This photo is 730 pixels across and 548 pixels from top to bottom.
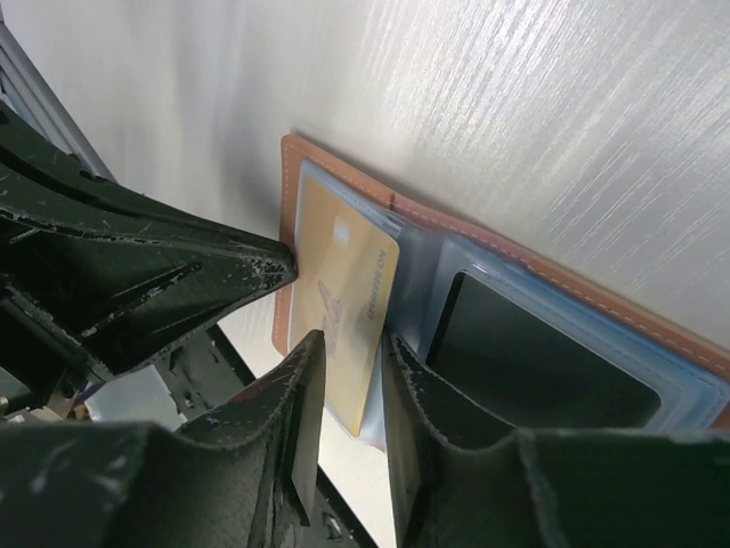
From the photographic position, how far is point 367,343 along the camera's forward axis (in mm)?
154

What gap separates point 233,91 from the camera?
0.605ft

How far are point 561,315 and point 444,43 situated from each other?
0.242 ft

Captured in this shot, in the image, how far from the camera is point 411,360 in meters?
0.112

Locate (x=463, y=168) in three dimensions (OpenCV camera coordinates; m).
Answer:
(0.026, -0.029, 0.119)

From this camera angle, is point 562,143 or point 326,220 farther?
point 326,220

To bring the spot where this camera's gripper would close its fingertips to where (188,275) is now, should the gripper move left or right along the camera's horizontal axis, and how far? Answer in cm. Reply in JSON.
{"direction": "left", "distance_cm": 6.2}

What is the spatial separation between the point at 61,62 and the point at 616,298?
0.401 metres

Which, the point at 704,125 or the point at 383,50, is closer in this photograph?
the point at 704,125

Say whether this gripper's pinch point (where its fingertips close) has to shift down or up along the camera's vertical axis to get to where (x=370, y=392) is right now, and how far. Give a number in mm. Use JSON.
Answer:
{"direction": "down", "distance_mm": 21}

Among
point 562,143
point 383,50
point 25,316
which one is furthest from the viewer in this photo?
point 25,316

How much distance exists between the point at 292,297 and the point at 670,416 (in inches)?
5.48

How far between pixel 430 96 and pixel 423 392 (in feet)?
0.255

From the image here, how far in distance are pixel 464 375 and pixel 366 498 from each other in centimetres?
11.1

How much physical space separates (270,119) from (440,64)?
0.080 metres

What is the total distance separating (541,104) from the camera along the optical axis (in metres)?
0.101

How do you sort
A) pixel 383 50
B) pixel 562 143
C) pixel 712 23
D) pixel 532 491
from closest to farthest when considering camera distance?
1. pixel 532 491
2. pixel 712 23
3. pixel 562 143
4. pixel 383 50

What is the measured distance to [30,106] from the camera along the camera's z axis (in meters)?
0.428

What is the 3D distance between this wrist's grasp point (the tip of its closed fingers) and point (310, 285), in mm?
37

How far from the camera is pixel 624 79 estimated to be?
0.088 meters

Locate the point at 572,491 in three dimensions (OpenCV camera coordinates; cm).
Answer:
(1.4, 1.5, 3.1)

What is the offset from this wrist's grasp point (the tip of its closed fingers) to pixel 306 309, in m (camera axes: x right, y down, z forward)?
(-0.021, -0.007, 0.036)

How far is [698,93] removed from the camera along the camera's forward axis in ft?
0.264

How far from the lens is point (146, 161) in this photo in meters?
0.271

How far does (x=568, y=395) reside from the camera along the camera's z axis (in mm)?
110

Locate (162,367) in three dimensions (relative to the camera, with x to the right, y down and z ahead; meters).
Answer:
(-0.161, 0.071, 0.353)

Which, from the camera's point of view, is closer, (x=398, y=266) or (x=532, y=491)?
(x=532, y=491)
